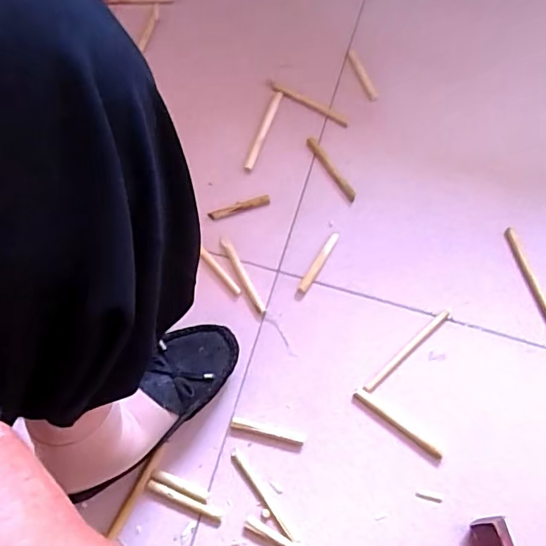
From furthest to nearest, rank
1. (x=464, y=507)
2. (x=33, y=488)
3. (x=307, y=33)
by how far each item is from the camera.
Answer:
(x=307, y=33), (x=464, y=507), (x=33, y=488)

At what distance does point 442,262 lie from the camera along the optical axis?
0.603 m

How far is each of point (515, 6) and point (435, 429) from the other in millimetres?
577

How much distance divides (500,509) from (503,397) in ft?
0.366

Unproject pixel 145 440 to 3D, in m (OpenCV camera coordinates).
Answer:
(-0.120, 0.157, 0.492)

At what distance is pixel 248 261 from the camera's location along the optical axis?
0.620 metres

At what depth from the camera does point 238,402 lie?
570 millimetres

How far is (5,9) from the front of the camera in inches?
8.15

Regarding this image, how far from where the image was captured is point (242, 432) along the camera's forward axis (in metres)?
0.557

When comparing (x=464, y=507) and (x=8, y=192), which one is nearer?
(x=8, y=192)

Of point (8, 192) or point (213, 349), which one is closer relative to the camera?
point (8, 192)

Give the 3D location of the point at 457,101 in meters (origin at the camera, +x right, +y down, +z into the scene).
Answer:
(0.229, -0.212, 0.661)

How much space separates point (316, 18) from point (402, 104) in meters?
0.165

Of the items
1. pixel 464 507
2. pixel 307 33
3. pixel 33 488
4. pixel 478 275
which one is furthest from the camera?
pixel 307 33

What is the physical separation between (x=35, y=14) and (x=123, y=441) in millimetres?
366

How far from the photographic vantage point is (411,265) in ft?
1.974

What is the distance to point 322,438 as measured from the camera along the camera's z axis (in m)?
0.558

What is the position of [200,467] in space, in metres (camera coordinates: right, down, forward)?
(-0.076, 0.204, 0.550)

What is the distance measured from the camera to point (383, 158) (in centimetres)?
63.8

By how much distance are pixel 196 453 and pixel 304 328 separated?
0.177 m

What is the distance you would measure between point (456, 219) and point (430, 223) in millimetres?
30

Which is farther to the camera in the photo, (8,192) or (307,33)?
(307,33)

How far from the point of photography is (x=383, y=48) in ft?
2.281
